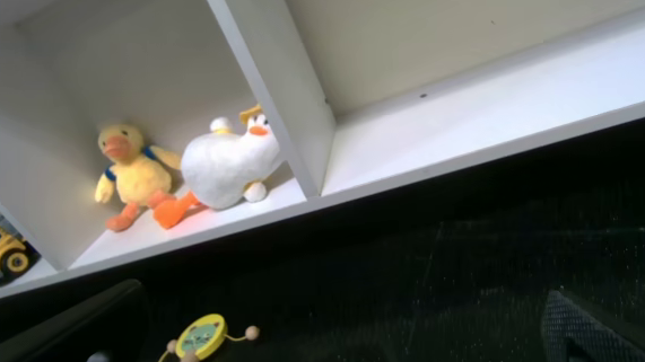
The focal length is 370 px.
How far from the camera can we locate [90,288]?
56.1 centimetres

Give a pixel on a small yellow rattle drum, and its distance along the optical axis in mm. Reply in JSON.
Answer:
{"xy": [200, 341], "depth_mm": 341}

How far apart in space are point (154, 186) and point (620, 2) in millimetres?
566

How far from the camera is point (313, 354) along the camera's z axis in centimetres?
29.7

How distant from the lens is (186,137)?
48.6cm

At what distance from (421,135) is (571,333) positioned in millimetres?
273

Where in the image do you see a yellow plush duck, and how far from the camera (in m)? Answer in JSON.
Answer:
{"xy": [136, 174], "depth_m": 0.449}

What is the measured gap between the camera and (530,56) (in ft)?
1.314

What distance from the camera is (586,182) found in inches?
13.22

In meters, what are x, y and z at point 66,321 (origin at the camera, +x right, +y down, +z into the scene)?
(-0.048, 0.026, 0.069)

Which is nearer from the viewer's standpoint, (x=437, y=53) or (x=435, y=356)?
(x=435, y=356)

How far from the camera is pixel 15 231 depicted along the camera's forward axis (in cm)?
45.8

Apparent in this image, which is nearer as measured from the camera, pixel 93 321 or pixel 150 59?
pixel 93 321

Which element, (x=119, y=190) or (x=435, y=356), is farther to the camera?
(x=119, y=190)

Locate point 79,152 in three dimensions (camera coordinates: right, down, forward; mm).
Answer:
(-309, -36, 468)

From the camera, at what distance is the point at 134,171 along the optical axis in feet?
1.475

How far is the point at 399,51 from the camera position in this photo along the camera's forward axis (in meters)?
0.437

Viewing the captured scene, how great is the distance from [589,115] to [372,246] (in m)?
0.216

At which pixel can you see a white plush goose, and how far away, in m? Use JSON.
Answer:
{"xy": [227, 162], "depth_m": 0.345}
